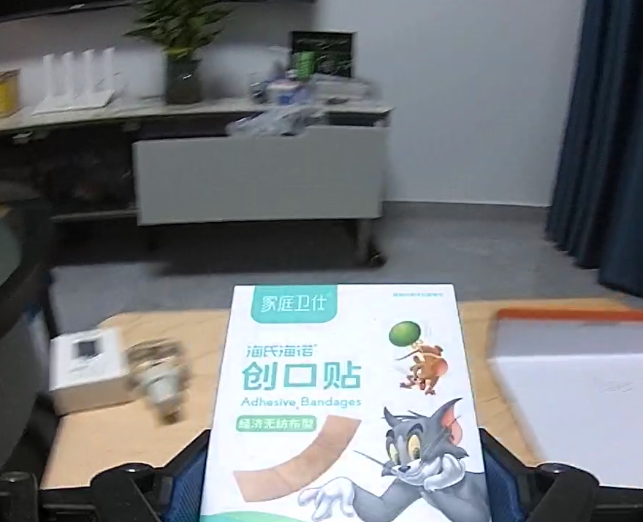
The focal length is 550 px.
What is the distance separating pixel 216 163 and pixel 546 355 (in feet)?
3.210

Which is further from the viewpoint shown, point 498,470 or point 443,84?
point 443,84

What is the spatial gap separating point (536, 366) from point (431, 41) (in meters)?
1.459

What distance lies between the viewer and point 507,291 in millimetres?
1466

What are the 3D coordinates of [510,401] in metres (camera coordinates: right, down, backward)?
(0.151, 0.110, -0.408)

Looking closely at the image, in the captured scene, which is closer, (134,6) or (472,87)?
(134,6)

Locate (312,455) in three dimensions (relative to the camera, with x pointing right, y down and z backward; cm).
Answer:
(-0.2, 4.5, -12.3)

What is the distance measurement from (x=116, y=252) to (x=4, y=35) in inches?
32.51

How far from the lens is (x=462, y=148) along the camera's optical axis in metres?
1.831

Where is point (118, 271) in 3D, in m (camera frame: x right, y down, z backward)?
(-0.565, 0.022, -1.454)

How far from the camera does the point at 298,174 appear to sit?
1.307 meters

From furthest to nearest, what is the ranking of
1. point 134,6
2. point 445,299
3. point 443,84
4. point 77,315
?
point 443,84 → point 134,6 → point 77,315 → point 445,299

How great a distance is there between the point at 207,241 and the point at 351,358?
154.4 centimetres

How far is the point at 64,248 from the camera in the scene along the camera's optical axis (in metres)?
1.575

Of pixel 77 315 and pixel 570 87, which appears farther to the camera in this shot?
pixel 570 87

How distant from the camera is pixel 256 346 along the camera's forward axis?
149mm

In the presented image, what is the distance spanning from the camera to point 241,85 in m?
1.664

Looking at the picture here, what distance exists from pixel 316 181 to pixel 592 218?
908 millimetres

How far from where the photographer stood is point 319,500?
0.375ft

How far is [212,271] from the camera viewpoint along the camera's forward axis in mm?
1468

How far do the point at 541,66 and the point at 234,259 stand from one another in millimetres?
1213

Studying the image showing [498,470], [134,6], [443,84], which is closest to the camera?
[498,470]

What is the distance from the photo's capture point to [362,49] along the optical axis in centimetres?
165.7
